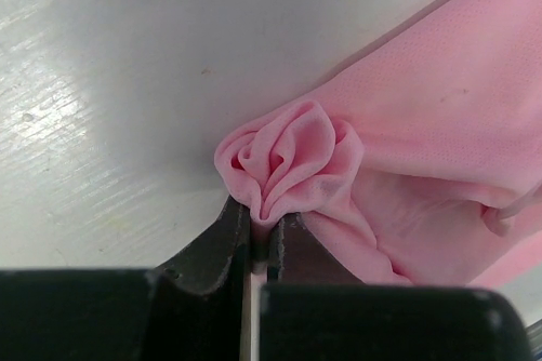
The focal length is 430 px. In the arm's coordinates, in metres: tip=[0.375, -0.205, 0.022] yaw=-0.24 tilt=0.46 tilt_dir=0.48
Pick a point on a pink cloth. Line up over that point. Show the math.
Pink cloth: at (462, 142)
Going straight down, the gripper lands at: (260, 179)
Error right in the picture ≈ 0.080 m
Error up in the picture ≈ 0.007 m
Picture right, in the arm's axes = (cos(yaw), sin(yaw)) = (cos(-0.24), sin(-0.24)) = (0.971, -0.238)
Picture up, in the arm's axes = (-sin(yaw), cos(yaw)) = (0.238, 0.971)
Move = error right * picture right + error up * picture up = 0.080 * (0.971, -0.238) + 0.007 * (0.238, 0.971) = (0.079, -0.012) m
Goal = tip + move = (0.375, -0.205) + (0.079, -0.012) = (0.454, -0.217) m
Length of the move = sqrt(0.079^2 + (-0.012)^2) = 0.080 m
Lined up before moving (within 0.02 m)? 0.080 >= 0.02, so no
